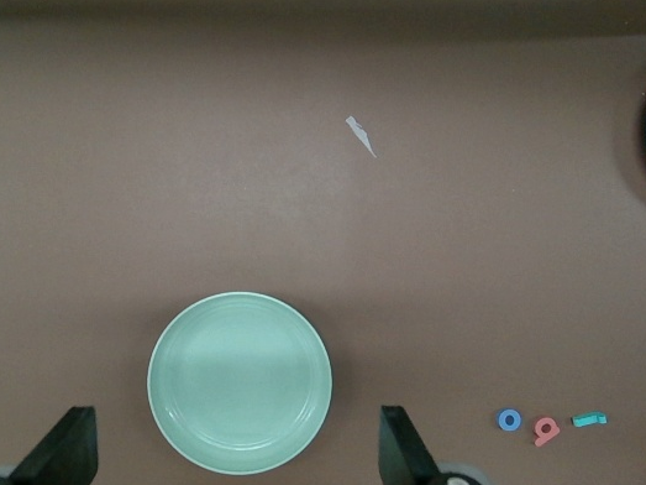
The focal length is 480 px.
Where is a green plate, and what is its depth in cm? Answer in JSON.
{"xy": [239, 373], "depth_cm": 53.8}
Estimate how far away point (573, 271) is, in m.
0.544
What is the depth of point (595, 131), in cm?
54.6
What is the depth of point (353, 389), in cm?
54.1
